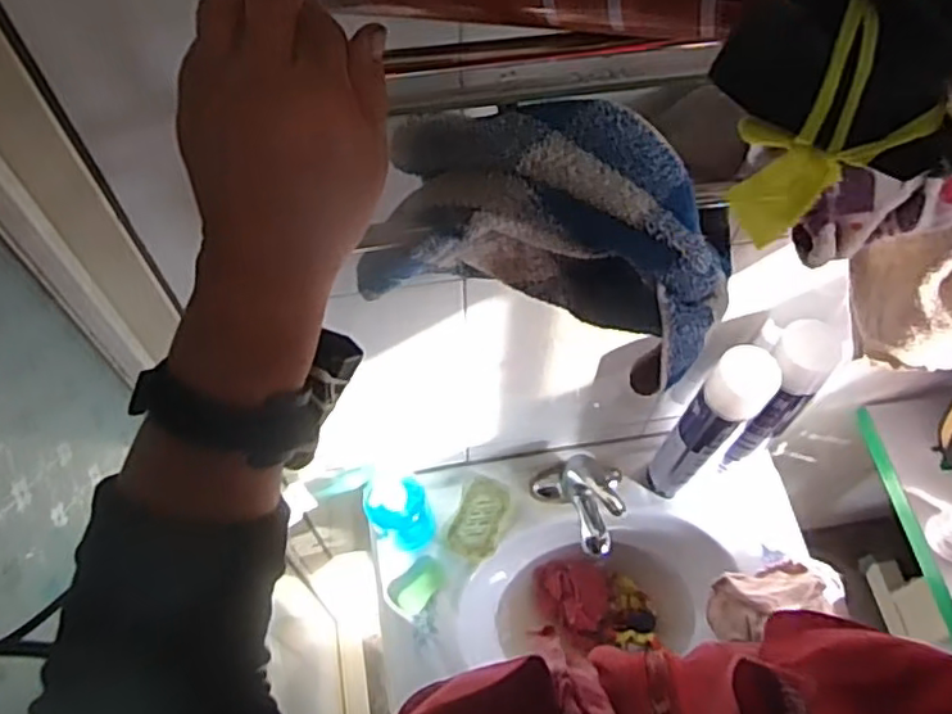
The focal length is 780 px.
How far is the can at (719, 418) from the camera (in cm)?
92.1
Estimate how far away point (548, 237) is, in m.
0.436
